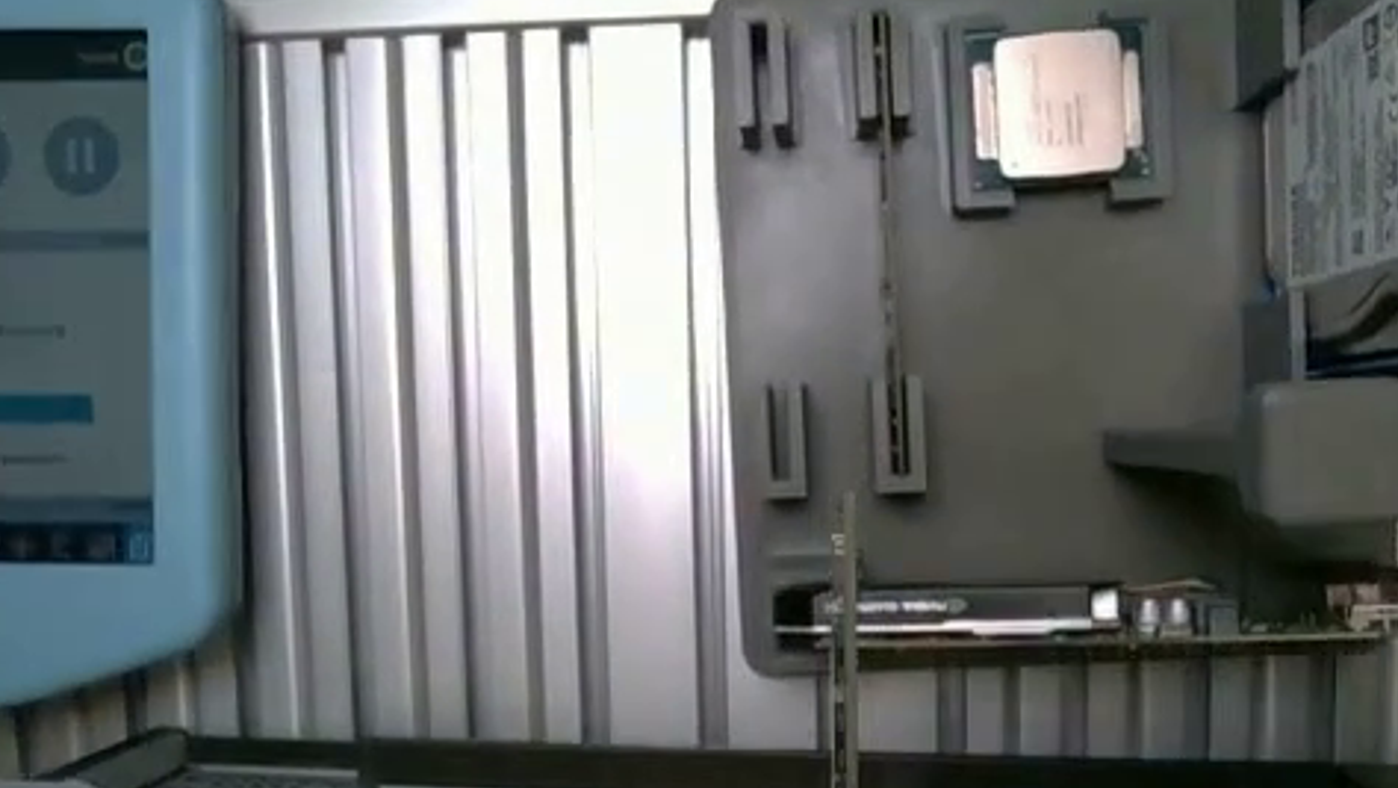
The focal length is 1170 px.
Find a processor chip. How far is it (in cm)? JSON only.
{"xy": [1060, 78], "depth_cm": 34.4}
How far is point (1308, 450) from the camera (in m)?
0.228
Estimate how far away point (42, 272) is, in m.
0.357
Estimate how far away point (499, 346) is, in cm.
38.2
